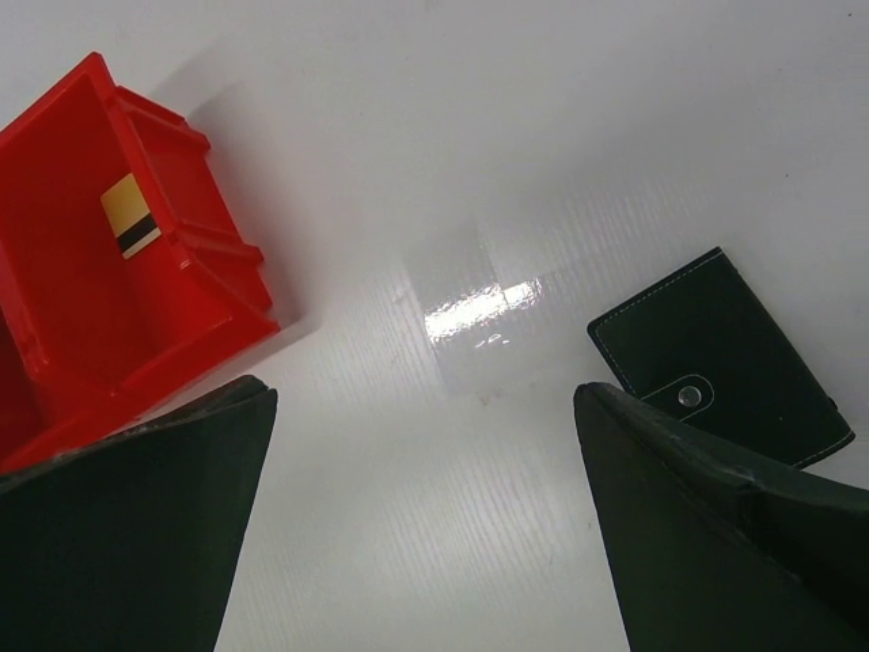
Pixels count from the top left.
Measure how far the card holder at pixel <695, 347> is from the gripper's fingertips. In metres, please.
0.161 metres

